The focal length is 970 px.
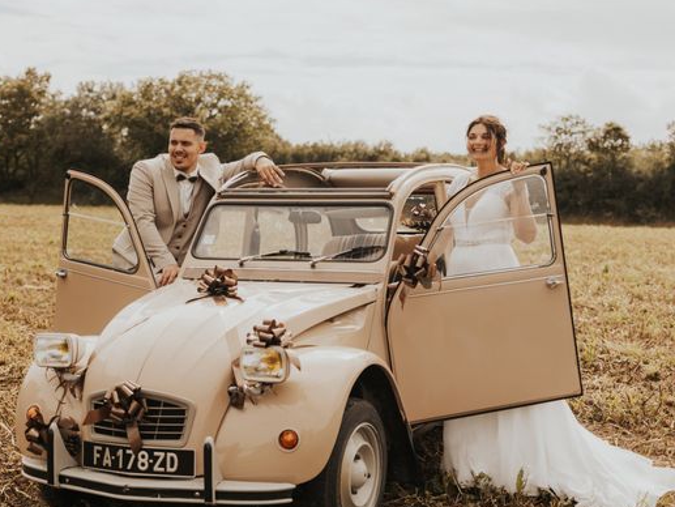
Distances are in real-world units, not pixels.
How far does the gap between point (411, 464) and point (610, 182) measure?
35.5 meters

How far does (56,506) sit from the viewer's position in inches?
212

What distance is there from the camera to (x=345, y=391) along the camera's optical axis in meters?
4.83

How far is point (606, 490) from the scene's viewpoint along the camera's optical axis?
5.80 m

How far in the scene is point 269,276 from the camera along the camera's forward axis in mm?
6075

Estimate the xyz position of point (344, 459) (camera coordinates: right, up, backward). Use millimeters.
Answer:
(33, -1036, -4869)

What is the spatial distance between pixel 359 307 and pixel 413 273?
371 millimetres

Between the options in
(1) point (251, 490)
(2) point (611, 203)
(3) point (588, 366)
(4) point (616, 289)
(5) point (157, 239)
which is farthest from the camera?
(2) point (611, 203)

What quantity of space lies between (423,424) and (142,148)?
46445mm

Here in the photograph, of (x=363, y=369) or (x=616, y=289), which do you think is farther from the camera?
(x=616, y=289)

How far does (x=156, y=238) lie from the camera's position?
22.9 ft

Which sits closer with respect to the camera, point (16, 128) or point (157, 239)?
point (157, 239)

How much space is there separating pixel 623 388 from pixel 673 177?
33.1 metres

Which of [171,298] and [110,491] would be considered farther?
[171,298]

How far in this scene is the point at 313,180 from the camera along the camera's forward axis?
7.03m

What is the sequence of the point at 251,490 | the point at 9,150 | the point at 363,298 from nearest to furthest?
the point at 251,490 → the point at 363,298 → the point at 9,150

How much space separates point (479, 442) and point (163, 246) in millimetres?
2612

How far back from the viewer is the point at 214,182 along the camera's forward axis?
287 inches

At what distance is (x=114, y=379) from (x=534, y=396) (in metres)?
2.50

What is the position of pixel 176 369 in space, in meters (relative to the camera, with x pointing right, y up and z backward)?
(-0.79, -0.57, -4.81)

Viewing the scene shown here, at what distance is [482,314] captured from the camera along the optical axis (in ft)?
19.1

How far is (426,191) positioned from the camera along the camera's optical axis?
692cm

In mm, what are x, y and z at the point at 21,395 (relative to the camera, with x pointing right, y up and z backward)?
(-1683, -755, -5198)
